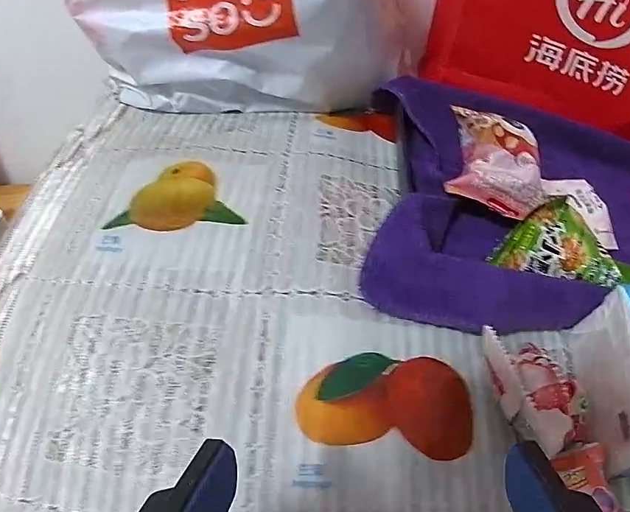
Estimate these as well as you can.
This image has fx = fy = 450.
As for the spot at (508, 133) and the fruit-print tablecloth near (158, 348), the farther away is the spot at (508, 133).
As for the spot at (403, 54) and the spot at (82, 72), the farther away is the spot at (82, 72).
As for the spot at (205, 68) and the spot at (377, 434), the farther away is the spot at (205, 68).
